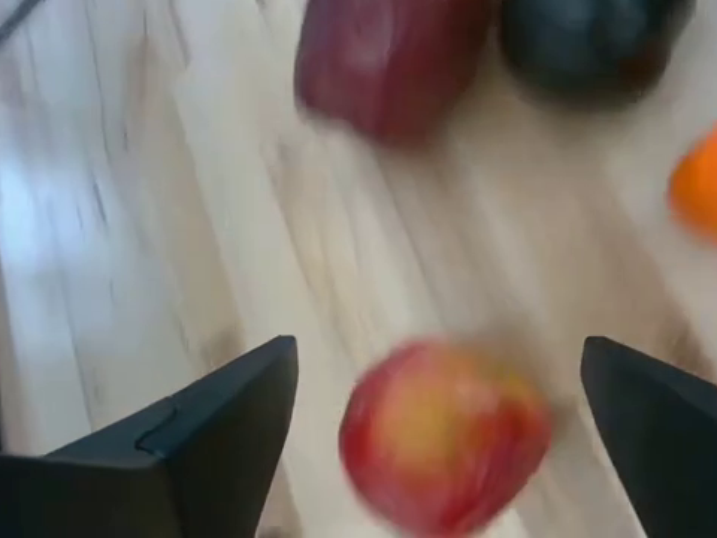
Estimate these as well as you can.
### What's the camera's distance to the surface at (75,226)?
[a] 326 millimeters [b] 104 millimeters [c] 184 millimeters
a

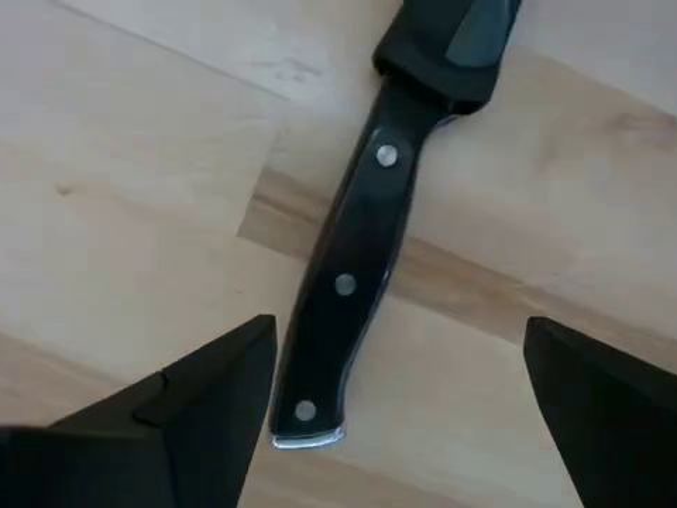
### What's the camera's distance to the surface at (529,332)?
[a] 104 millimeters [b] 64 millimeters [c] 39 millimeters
a

